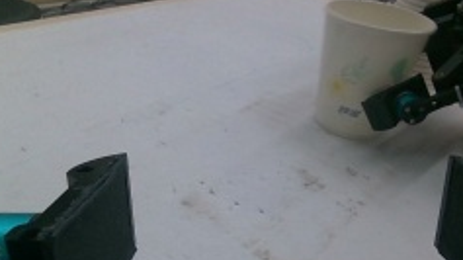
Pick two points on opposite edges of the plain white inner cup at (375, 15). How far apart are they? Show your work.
Physical size ≈ 7.1 cm
Endpoints: (329, 6), (434, 27)
Size in the image = √((434 - 329)² + (27 - 6)²) = 107 px
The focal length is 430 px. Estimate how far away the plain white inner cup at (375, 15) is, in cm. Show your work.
Depth = focal length × physical size / size in the image = 430 × 7.1 / 107 = 28.5 cm
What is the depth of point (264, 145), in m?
0.285
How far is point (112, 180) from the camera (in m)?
0.092
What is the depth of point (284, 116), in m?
0.320
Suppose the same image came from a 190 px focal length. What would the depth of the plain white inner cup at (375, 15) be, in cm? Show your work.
Depth = focal length × physical size / size in the image = 190 × 7.1 / 107 = 12.6 cm
